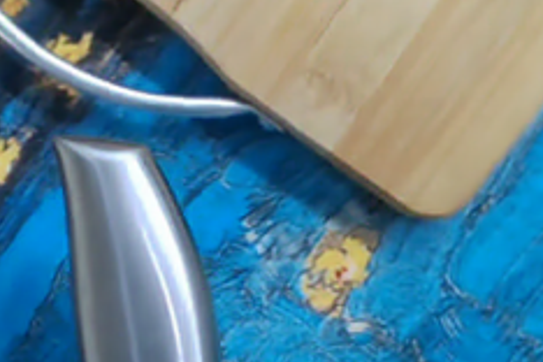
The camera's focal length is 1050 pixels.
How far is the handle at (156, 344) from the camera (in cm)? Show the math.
Real size: about 2.1 cm
Edges: (85, 354), (216, 336)
Apparent size = sqrt((216 - 85)^2 + (354 - 336)^2) = 132 px
Depth = focal length * real size / apparent size = 1050 * 2.1 / 132 = 16.7 cm
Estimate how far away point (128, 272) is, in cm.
16.4
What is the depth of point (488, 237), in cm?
29.1
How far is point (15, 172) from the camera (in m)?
0.289
